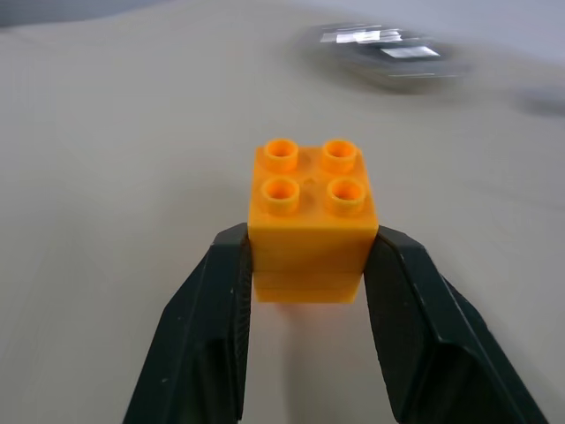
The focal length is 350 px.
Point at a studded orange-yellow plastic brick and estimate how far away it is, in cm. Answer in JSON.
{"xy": [312, 216], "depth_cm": 8.6}
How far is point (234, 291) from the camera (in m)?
0.067
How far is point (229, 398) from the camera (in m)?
0.068
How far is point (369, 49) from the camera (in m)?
0.350
